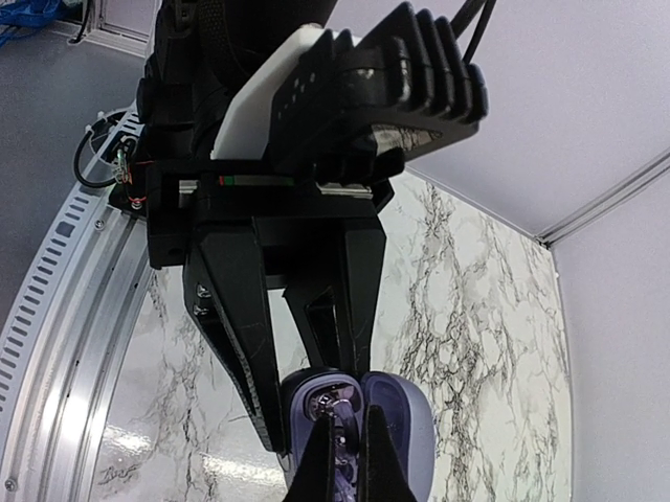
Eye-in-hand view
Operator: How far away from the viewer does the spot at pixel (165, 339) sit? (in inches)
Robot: 12.2 inches
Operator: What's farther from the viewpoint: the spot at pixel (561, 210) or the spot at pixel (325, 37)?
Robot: the spot at pixel (561, 210)
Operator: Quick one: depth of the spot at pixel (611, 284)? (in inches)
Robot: 22.0 inches
